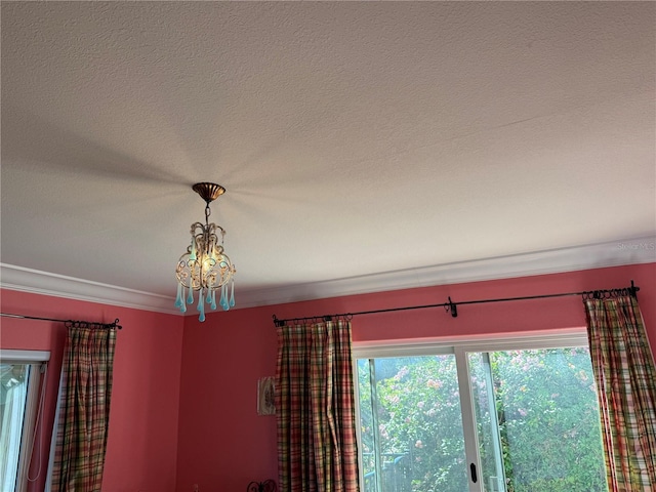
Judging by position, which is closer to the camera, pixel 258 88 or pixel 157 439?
pixel 258 88

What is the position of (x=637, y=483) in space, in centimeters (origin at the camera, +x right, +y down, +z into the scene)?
(171, 131, 254)

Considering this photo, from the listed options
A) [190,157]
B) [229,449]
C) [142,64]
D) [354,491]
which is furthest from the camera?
[229,449]

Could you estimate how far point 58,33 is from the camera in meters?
1.03

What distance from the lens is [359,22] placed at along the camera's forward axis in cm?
102

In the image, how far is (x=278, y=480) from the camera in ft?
11.8

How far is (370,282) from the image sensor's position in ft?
11.7

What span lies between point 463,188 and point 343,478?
238 cm

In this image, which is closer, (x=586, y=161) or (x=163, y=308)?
(x=586, y=161)

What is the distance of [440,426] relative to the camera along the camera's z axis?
3.28 metres

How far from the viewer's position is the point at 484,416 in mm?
3170

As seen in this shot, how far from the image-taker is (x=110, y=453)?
11.9 feet

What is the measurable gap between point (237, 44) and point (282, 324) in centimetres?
304

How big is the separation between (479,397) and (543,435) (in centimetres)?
45

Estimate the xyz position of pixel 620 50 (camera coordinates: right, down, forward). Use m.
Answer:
(0.72, -0.48, 1.13)

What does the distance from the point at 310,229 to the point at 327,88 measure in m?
1.21

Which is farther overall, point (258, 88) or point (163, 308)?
point (163, 308)

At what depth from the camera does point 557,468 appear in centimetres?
291

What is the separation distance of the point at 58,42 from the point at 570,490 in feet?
11.2

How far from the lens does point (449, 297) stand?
333 cm

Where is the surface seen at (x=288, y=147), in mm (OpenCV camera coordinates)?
(-132, -331, 1539)

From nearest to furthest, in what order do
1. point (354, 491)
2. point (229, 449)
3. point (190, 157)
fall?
point (190, 157), point (354, 491), point (229, 449)

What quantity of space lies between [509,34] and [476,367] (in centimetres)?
267
